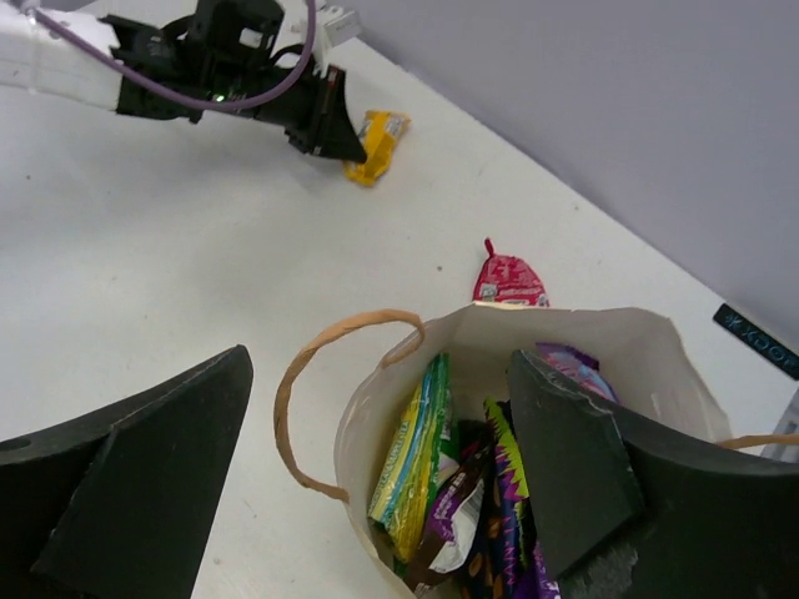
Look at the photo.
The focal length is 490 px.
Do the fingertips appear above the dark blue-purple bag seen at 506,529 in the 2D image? yes
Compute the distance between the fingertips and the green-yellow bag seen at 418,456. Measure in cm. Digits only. 18.5
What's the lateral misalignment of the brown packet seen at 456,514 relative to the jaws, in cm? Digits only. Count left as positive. -4.1
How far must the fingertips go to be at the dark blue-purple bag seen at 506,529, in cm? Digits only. 19.7
